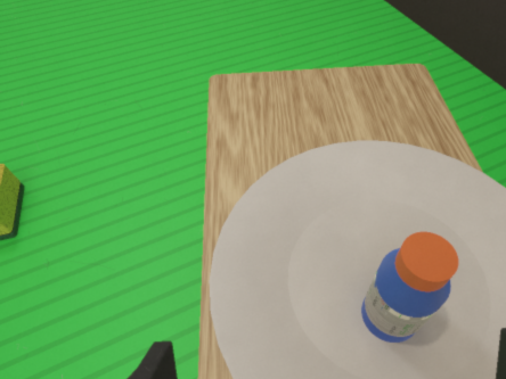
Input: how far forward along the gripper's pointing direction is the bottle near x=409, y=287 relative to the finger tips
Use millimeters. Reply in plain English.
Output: In the pointing direction, the distance still to close between the jaws and the bottle near x=409, y=287 is 81 mm.
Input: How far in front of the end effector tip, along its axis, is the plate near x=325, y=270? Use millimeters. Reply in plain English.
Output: Looking down the gripper's axis, the fingertips are behind the plate near x=325, y=270 by 166 mm.
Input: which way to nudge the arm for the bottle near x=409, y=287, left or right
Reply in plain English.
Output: From the hand's current position, the bottle near x=409, y=287 is to the right.
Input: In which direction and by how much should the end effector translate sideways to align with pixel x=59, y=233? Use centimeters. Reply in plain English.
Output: Laterally, pixel x=59, y=233 lies away from the gripper tips by 21.4 cm left.
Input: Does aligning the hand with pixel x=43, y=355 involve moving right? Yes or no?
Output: no
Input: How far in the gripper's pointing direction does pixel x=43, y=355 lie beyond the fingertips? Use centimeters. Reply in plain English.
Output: Along the gripper's pointing direction, pixel x=43, y=355 lies ahead of the fingertips by 12.0 cm.
